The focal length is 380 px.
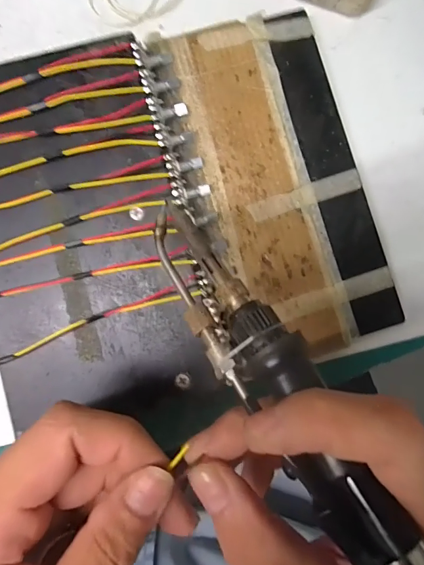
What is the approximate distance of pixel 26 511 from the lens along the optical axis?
0.127 m

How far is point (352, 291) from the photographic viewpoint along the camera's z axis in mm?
233

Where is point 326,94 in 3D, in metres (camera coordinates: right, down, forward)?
(0.072, -0.119, 0.230)

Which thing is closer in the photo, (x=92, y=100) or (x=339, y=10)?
(x=92, y=100)

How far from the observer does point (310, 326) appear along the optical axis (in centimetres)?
23.1

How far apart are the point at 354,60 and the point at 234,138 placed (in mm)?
102

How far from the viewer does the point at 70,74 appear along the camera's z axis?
0.204 meters

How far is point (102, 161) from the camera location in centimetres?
20.8

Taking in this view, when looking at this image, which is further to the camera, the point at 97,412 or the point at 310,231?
the point at 310,231

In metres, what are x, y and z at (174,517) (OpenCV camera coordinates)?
(-0.015, 0.091, 0.163)

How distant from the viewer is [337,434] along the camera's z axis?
0.115 metres

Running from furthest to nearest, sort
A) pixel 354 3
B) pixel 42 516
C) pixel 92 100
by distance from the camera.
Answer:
pixel 354 3 → pixel 92 100 → pixel 42 516

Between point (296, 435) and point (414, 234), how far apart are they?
179mm

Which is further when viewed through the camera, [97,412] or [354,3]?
[354,3]

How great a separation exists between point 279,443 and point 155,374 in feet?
0.341

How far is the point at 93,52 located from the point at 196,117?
69 mm

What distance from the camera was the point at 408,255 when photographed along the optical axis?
9.62 inches

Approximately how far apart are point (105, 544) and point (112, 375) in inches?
3.28

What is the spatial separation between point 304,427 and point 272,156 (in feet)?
0.532

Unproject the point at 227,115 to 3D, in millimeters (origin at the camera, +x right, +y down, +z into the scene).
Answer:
(9, -103, 225)

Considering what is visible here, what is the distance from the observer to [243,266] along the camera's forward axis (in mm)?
228

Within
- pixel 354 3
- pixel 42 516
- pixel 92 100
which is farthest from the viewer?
pixel 354 3

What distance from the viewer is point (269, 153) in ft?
0.746
